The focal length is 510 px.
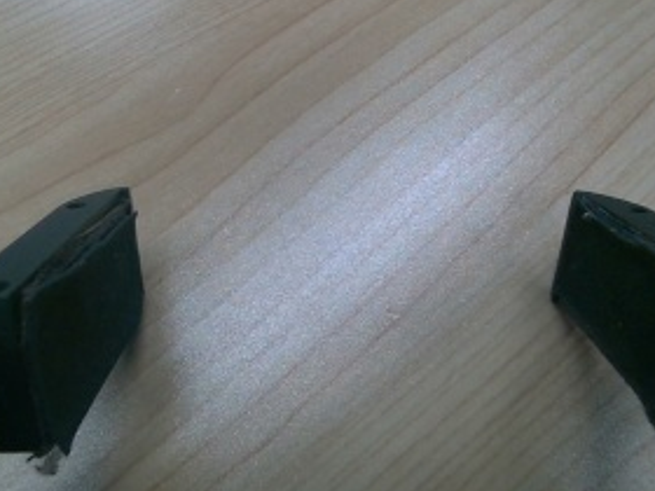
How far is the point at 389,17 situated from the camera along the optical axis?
132 millimetres

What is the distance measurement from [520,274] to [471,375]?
0.02m

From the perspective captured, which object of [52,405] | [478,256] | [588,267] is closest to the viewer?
[52,405]

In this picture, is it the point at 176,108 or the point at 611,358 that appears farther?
the point at 176,108

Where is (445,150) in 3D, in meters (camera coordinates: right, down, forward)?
(0.027, -0.022, 0.117)

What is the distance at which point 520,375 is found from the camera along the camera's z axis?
9.8cm

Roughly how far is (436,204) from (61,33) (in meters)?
0.10

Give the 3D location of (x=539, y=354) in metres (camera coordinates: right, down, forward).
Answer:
(0.041, 0.021, 0.100)

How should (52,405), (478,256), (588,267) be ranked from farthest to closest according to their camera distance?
(478,256), (588,267), (52,405)

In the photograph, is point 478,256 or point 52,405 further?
point 478,256

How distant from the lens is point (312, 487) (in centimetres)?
8.9

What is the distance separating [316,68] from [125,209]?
62 mm

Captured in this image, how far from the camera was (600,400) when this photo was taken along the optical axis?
0.10 m

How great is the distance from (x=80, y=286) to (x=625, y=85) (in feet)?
0.43

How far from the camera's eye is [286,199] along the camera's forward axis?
0.361 feet

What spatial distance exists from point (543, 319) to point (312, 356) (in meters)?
0.05

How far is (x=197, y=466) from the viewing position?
0.293ft

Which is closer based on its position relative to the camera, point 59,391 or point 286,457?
point 59,391

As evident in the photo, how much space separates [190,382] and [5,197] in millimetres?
58

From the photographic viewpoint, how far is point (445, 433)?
93mm

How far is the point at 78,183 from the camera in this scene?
0.359 ft

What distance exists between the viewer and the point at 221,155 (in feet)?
0.37

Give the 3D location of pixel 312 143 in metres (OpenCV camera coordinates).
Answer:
(-0.004, -0.023, 0.116)
